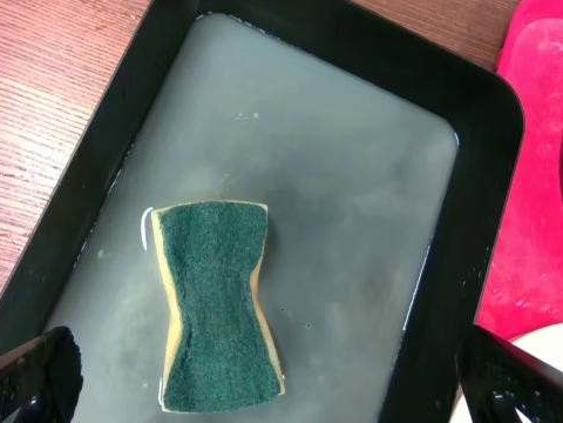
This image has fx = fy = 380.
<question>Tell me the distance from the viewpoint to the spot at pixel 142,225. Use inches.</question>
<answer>Estimated at 7.4 in.</answer>
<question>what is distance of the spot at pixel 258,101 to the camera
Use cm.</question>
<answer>20.9 cm.</answer>
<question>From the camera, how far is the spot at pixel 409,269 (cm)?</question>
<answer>21.3 cm from the camera.</answer>
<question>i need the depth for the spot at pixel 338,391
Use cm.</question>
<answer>I'd say 19.6 cm.</answer>
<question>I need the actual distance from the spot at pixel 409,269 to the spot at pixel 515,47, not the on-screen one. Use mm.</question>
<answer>~164 mm</answer>
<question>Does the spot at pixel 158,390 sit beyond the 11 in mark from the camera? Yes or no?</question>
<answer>no</answer>
